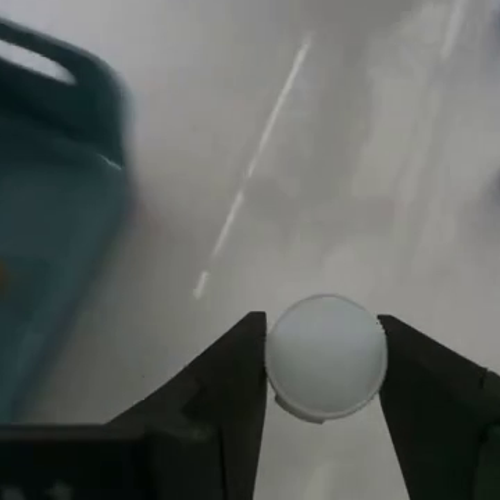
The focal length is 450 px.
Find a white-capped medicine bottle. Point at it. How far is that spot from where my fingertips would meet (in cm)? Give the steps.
Where the fingertips would meet: pixel (323, 332), depth ≈ 11.0 cm
White-capped medicine bottle: pixel (325, 356), depth ≈ 9.2 cm
Forward = object depth - fingertip depth = 9.2 - 11.0 = -1.8 cm
Right of the fingertips ≈ -0.1 cm
Down from the fingertips ≈ 0.2 cm
Straight-line distance = √(forward² + right² + down²) = √((-1.8)² + (-0.1)² + 0.2²) = 1.8 cm
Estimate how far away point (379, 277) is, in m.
0.261
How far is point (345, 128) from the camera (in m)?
0.288
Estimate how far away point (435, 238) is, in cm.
27.1
